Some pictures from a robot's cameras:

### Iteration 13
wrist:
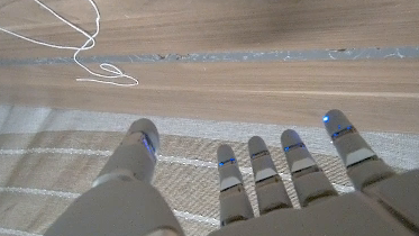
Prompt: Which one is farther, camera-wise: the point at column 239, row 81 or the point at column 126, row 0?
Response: The point at column 239, row 81.

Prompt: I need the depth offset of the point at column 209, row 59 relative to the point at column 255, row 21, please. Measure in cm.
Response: 7.2 cm.

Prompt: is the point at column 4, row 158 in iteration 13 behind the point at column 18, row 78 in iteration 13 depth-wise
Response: Yep.


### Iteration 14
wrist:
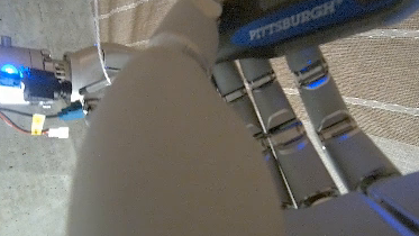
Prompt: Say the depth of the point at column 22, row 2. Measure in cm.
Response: 79.8 cm.


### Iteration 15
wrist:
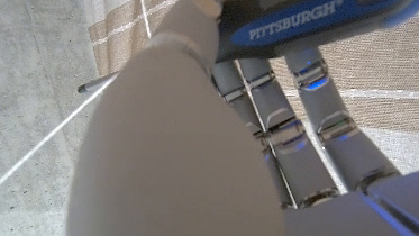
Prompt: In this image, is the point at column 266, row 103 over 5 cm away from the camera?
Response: Yep.

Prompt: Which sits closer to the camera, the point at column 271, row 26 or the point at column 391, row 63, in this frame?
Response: The point at column 271, row 26.

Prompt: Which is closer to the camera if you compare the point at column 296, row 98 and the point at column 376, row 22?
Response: The point at column 376, row 22.

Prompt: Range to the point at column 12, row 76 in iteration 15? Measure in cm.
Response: 74.9 cm.


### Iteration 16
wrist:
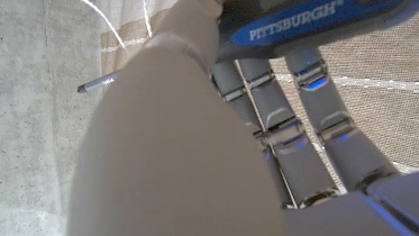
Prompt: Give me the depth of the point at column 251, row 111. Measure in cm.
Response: 12.6 cm.

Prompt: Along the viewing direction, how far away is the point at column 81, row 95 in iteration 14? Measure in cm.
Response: 29.1 cm.

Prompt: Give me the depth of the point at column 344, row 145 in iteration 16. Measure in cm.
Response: 10.2 cm.

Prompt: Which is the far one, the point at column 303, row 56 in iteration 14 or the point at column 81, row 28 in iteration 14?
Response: The point at column 81, row 28 in iteration 14.

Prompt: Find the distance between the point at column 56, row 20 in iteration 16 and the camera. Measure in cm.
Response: 81.5 cm.

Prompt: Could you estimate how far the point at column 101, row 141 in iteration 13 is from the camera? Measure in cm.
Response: 62.2 cm.

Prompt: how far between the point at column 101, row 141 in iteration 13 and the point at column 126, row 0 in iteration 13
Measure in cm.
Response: 46.2 cm.

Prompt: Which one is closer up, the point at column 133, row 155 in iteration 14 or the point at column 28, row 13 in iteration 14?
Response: The point at column 133, row 155 in iteration 14.

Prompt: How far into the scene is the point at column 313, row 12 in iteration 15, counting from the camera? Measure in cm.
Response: 9.6 cm.

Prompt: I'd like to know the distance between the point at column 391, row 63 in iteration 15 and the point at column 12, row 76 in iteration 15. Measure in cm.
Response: 93.5 cm.

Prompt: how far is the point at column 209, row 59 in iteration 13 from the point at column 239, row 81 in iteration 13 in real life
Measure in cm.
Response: 6.5 cm.

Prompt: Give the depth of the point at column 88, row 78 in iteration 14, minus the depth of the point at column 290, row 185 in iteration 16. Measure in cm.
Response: 18.6 cm.

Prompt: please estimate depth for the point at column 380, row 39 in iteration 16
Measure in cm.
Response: 38.4 cm.

